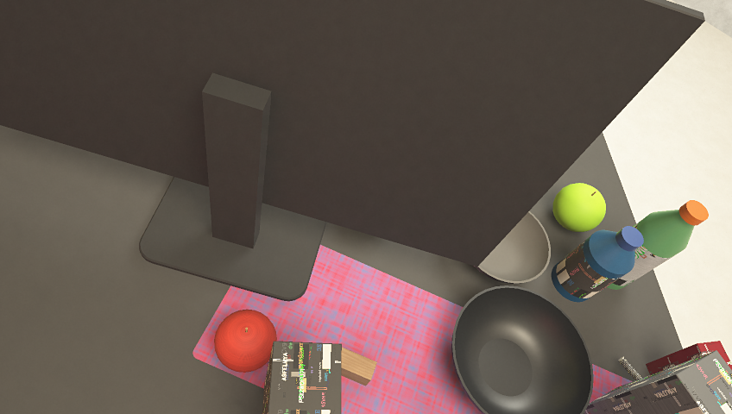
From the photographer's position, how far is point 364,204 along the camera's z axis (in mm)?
589

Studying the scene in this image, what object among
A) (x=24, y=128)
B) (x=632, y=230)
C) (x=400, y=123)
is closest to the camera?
(x=400, y=123)

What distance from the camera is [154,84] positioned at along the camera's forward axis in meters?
0.50

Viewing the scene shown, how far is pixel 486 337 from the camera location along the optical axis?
689 millimetres

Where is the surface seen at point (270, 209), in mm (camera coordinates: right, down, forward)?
(-132, 3, 715)

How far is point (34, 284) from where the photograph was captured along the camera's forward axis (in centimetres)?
60.7

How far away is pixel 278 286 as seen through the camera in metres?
0.66

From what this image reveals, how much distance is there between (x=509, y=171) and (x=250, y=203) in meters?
0.28

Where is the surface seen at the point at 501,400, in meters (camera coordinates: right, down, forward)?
(0.171, 0.243, 0.648)

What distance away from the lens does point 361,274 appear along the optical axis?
27.70 inches

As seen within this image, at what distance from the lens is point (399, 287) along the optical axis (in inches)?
27.78

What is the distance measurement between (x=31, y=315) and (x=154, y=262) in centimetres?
14.0

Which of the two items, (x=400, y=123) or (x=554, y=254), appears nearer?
(x=400, y=123)

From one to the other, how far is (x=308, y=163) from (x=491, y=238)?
0.738 ft

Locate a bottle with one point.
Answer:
(596, 263)

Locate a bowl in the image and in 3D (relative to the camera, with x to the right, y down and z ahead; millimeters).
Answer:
(520, 354), at (206, 197, 688)

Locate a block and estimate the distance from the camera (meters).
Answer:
(356,366), 0.607 meters

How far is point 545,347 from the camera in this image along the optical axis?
0.69 meters

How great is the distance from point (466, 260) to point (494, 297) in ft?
0.27

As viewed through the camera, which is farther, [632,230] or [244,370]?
[632,230]
